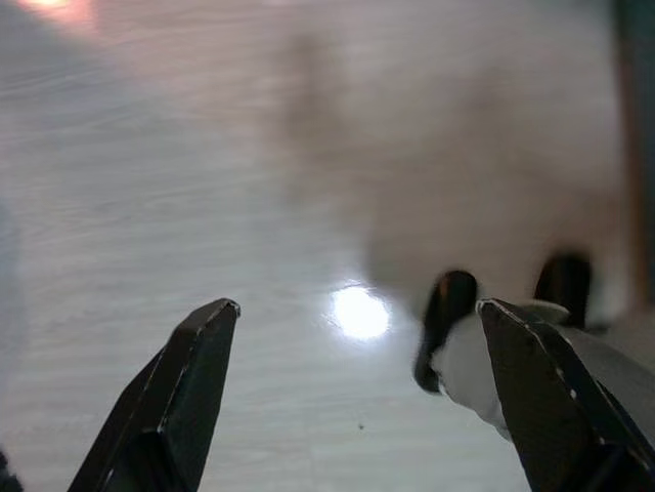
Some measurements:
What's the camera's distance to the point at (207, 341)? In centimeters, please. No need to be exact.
About 9 cm

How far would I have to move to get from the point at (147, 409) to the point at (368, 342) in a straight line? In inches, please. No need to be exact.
About 23 in

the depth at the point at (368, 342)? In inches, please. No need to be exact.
About 25 in

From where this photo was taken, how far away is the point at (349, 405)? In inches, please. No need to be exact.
About 25 in

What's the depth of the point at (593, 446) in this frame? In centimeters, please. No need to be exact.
About 7 cm

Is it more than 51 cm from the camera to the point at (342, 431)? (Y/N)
Y

